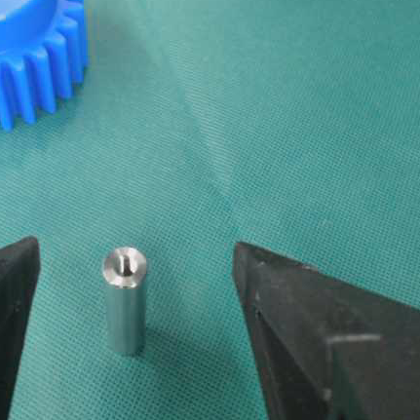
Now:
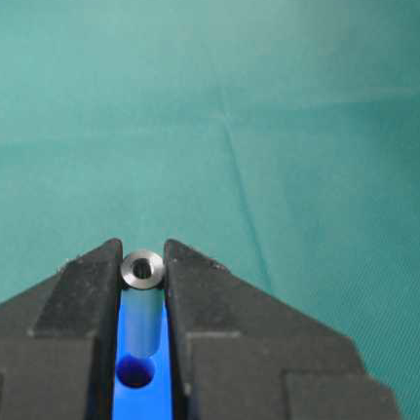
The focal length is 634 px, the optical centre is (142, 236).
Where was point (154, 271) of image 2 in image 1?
moved
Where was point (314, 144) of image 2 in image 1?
out of view
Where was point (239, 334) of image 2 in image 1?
on the gripper
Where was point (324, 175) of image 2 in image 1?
out of view
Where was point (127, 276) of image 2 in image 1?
moved
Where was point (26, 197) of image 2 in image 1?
out of view
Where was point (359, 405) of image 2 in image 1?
on the gripper
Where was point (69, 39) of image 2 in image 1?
out of view
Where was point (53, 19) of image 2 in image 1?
out of view
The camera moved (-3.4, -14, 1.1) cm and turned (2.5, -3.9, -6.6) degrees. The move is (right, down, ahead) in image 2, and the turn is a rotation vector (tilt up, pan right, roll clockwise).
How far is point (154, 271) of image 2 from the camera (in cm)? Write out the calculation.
Match in image 1: it moved, so can't triangulate
Depth by eye ≈ 14.0 cm
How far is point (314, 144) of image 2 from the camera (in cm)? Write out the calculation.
Match in image 1: out of view, so can't triangulate
Depth by eye ≈ 34.7 cm
